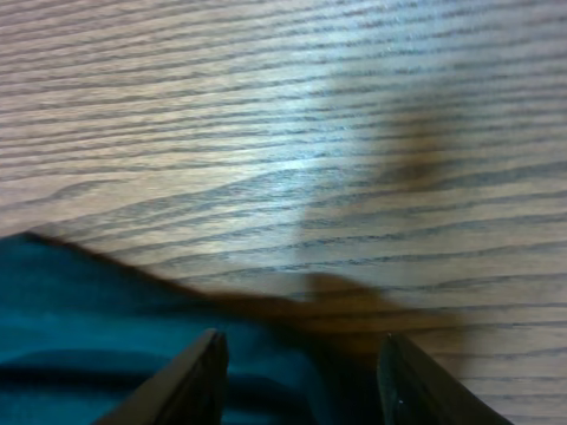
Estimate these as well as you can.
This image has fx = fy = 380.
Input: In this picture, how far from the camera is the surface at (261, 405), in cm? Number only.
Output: 15.8
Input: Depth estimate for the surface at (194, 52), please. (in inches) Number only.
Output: 5.4
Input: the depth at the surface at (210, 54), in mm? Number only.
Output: 136
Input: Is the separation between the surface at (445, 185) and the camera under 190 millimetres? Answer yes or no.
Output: Yes.
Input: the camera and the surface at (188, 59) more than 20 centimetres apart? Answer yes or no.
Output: No.
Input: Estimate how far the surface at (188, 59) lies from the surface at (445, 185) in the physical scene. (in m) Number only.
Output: 0.101
